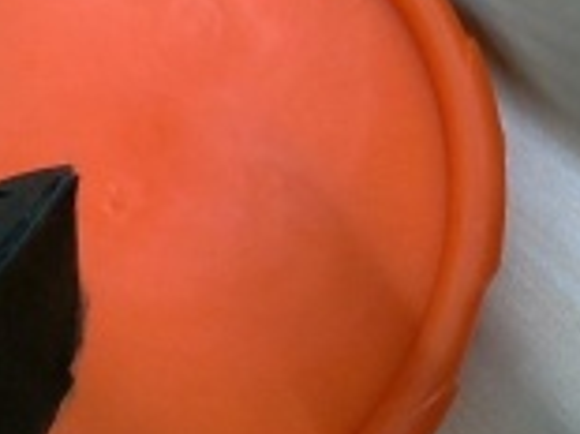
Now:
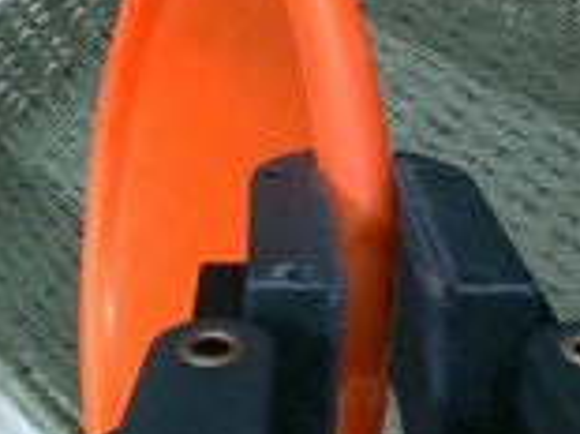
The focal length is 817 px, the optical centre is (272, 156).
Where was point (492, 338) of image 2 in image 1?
on the gripper
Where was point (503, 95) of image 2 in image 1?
out of view
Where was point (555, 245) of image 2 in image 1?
out of view
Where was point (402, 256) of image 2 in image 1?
on the gripper
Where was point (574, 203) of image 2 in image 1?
out of view
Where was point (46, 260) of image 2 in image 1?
out of view
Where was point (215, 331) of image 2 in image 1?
on the gripper
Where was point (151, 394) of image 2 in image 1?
on the gripper
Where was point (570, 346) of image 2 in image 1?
on the gripper
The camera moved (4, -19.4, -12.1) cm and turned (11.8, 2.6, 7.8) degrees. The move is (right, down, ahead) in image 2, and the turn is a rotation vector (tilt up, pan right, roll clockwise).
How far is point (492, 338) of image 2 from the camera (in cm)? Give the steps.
Same point in image 1: it moves with the camera, so can't triangulate
Estimated depth ~ 7.2 cm
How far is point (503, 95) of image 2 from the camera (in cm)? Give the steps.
Same point in image 1: out of view, so can't triangulate
Estimated depth ~ 37.4 cm
